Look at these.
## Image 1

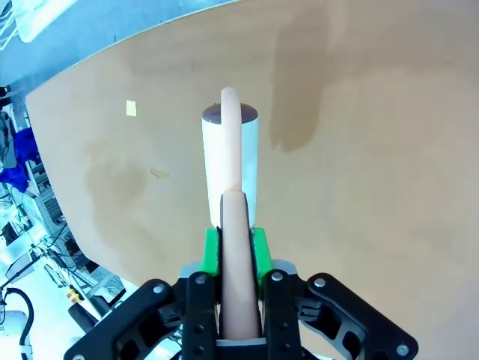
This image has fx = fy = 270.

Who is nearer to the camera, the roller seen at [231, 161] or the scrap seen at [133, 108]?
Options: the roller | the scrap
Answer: the roller
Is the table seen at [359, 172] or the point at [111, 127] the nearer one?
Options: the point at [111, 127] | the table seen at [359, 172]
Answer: the table seen at [359, 172]
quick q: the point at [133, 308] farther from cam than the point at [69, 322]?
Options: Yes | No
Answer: No
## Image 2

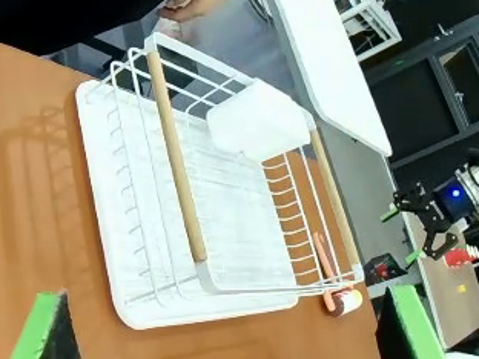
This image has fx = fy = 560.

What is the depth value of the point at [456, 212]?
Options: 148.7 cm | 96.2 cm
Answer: 96.2 cm
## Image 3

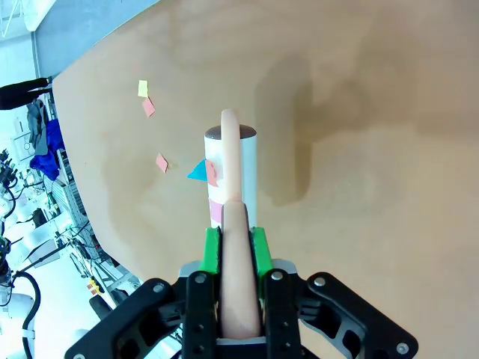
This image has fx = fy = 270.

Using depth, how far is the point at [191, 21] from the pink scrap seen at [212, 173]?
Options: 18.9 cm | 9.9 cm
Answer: 18.9 cm
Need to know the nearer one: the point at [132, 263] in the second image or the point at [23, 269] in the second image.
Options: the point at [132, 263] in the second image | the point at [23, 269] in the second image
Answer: the point at [23, 269] in the second image
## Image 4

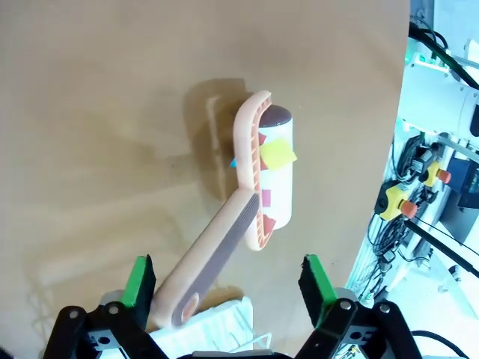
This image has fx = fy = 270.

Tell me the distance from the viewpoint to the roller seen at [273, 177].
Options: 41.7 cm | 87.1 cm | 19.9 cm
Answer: 19.9 cm
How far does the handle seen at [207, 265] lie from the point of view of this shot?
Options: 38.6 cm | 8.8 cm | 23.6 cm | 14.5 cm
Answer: 14.5 cm
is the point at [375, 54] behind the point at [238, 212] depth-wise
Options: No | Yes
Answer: Yes
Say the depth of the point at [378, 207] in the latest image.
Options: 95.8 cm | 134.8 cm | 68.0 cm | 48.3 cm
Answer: 68.0 cm
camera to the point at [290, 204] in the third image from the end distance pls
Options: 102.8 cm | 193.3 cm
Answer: 102.8 cm
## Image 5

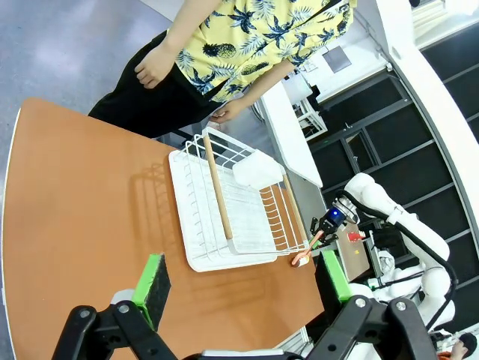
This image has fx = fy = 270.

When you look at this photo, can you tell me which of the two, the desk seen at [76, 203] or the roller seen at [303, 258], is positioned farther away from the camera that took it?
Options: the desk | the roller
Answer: the roller
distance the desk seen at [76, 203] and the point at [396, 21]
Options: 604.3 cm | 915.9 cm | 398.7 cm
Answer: 398.7 cm
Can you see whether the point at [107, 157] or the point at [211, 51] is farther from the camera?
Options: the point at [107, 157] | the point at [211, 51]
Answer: the point at [211, 51]
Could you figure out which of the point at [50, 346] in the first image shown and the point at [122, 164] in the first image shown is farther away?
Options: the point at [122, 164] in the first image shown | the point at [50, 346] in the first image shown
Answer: the point at [50, 346] in the first image shown
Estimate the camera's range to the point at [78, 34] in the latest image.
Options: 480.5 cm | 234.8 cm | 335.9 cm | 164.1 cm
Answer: 164.1 cm
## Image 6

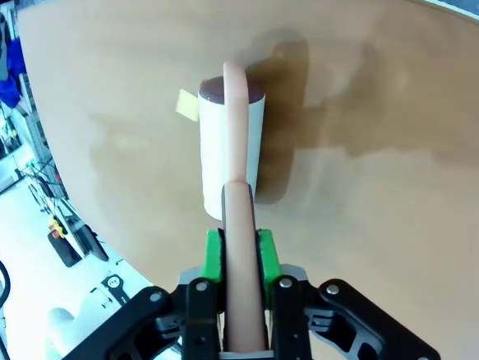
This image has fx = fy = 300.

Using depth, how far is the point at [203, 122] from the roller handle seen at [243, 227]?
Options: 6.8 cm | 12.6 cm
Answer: 6.8 cm
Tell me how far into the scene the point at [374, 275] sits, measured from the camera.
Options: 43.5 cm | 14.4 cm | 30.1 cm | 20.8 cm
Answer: 20.8 cm
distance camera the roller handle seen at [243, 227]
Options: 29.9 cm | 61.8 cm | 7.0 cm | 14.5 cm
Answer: 14.5 cm
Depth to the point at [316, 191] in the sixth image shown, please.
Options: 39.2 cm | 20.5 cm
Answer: 20.5 cm
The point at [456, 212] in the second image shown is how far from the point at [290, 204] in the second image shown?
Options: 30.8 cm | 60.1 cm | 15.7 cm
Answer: 30.8 cm
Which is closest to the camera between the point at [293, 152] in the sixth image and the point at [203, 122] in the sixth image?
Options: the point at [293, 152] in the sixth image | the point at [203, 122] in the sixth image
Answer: the point at [203, 122] in the sixth image
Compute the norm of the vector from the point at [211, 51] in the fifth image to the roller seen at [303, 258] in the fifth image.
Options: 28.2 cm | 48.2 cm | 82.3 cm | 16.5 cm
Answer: 82.3 cm
